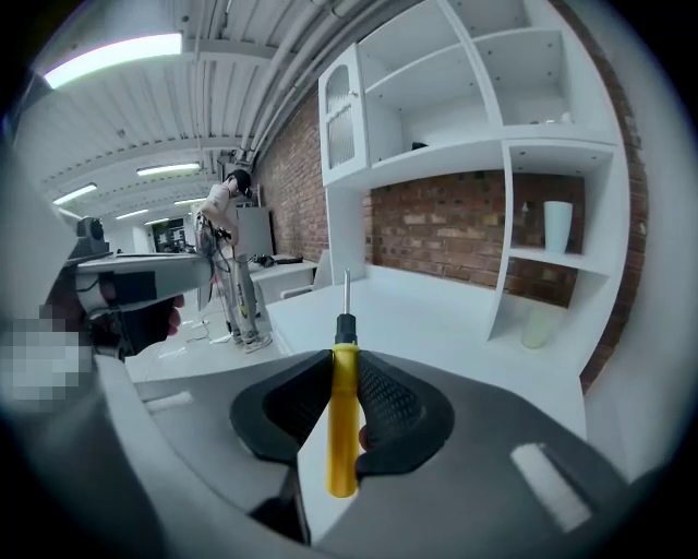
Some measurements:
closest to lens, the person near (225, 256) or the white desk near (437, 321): white desk
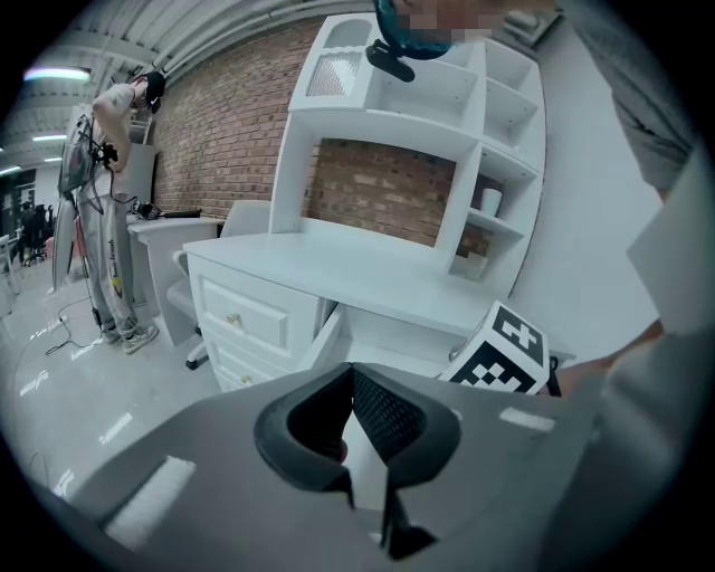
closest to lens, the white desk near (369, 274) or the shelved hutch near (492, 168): white desk
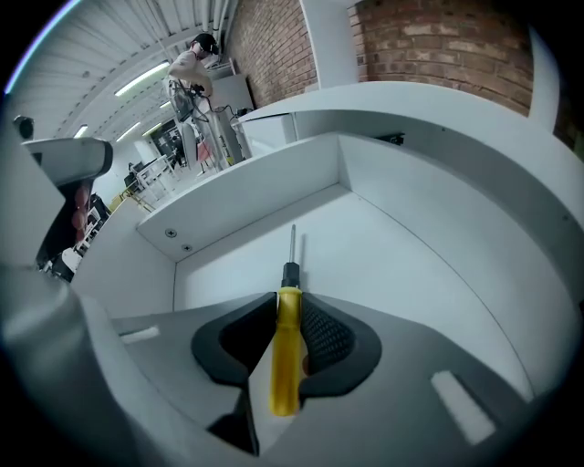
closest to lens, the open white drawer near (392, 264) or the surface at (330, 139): open white drawer near (392, 264)
